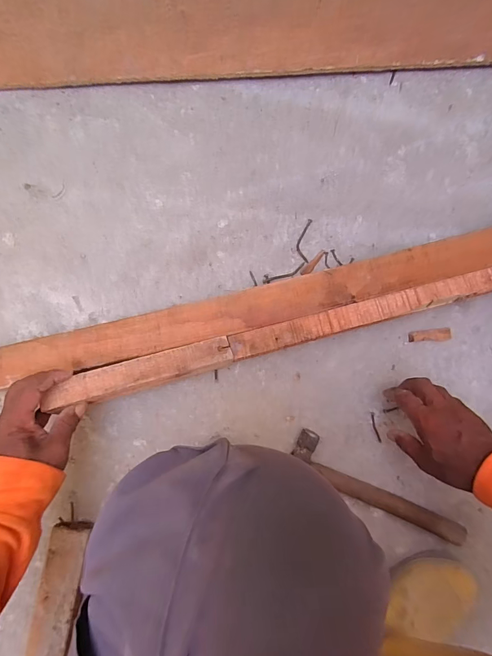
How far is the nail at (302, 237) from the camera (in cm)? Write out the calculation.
Opposite edges: (309, 218), (304, 262)
Actual size ≈ 6.7 cm
Size in pixels = sqrt((309 - 304)^2 + (262 - 218)^2) = 44 px
Focal length ≈ 350 px
Distance from the camera = focal length * actual size / size in pixels = 350 * 6.7 / 44 = 53.3 cm
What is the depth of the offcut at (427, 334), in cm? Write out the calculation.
Opposite edges: (408, 338), (451, 334)
Actual size ≈ 6.7 cm
Size in pixels = sqrt((451 - 408)^2 + (338 - 334)^2) = 43 px
Distance from the camera = focal length * actual size / size in pixels = 350 * 6.7 / 43 = 54.5 cm
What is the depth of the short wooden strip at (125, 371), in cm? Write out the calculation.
Opposite edges: (43, 399), (231, 350)
Actual size ≈ 24.5 cm
Size in pixels = sqrt((231 - 43)^2 + (399 - 350)^2) = 194 px
Distance from the camera = focal length * actual size / size in pixels = 350 * 24.5 / 194 = 44.2 cm
